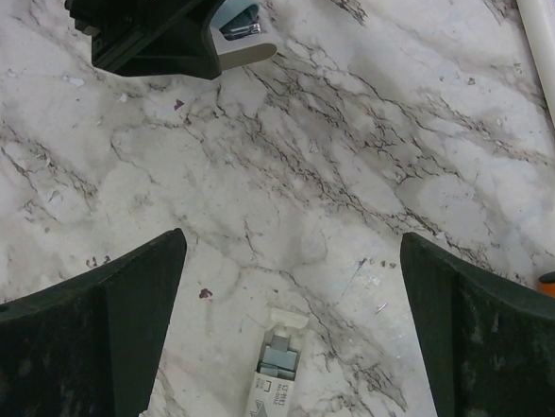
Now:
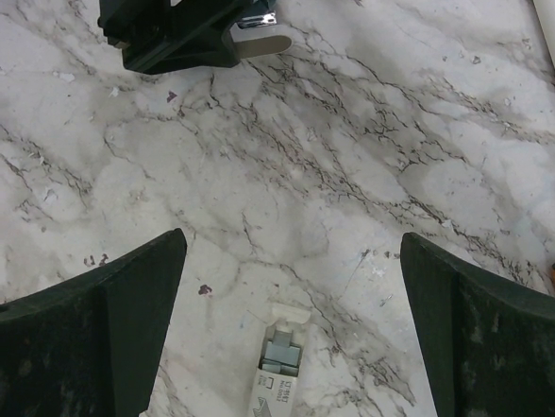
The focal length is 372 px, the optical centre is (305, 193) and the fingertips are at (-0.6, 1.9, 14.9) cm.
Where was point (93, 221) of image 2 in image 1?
[97, 223]
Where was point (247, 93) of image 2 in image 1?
[253, 104]
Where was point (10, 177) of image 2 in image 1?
[16, 177]
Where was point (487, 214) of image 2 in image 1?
[479, 227]
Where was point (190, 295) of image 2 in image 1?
[190, 298]
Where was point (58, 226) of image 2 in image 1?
[62, 227]
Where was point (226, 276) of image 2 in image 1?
[226, 281]
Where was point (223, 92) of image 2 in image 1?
[229, 102]
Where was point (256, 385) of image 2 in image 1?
[253, 388]
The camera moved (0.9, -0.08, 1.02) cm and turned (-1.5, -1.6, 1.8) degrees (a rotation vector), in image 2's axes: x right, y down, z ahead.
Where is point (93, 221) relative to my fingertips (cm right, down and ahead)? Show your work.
In image 1: (97, 223)
Lens distortion: small
With the camera's turn undone = (97, 223) rotated by (1.5, 1.6, -1.8) degrees = (112, 219)
Disparity in x = 112 - 93 = 19 px
Pixels from centre = 112 - 305 = -193 px
Depth = (focal length * move right - pixels from centre * move ahead) / disparity = (372 * 0.9 - (-193) * 1.02) / 19 = (334.8 - (-196.86)) / 19 = 531.66 / 19 = 28.0 cm
Right of the camera = (x - centre x) * depth / focal length = (93 - 305) * 28.0 / 372 = -16.0 cm
Down from the camera = (y - centre y) * depth / focal length = (221 - 193) * 28.0 / 372 = 2.1 cm
Offset = (right, down, depth) - fingertips = (-16.0, 2.1, 28.0) - (-0.6, 1.9, 14.9) = (-15.4, 0.2, 13.1) cm
Between the fingers? no
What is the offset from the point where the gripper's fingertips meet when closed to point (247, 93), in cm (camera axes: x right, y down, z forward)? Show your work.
In image 1: (253, 104)
Lens distortion: small
With the camera's turn undone = (253, 104) rotated by (1.5, 1.6, -1.8) degrees = (260, 96)
Disparity in x = 260 - 247 = 13 px
Pixels from centre = 260 - 305 = -45 px
Depth = (focal length * move right - pixels from centre * move ahead) / disparity = (372 * 0.9 - (-45) * 1.02) / 13 = (334.8 - (-45.9)) / 13 = 380.7 / 13 = 29.3 cm
Right of the camera = (x - centre x) * depth / focal length = (247 - 305) * 29.3 / 372 = -4.6 cm
Down from the camera = (y - centre y) * depth / focal length = (93 - 193) * 29.3 / 372 = -7.9 cm
Offset = (right, down, depth) - fingertips = (-4.6, -7.9, 29.3) - (-0.6, 1.9, 14.9) = (-4.0, -9.8, 14.4) cm
Between the fingers? no
